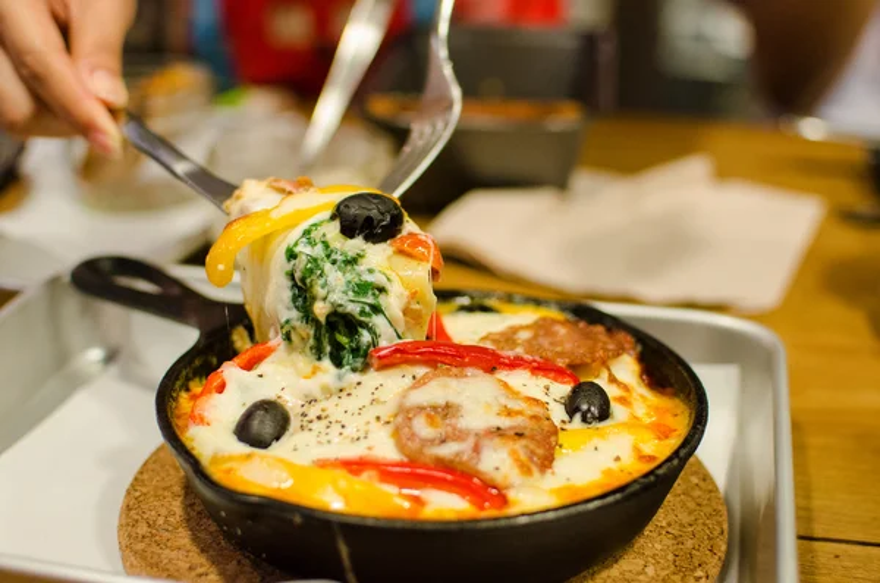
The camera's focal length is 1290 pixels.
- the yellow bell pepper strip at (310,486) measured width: 1 cm
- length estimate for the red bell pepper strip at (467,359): 6 cm
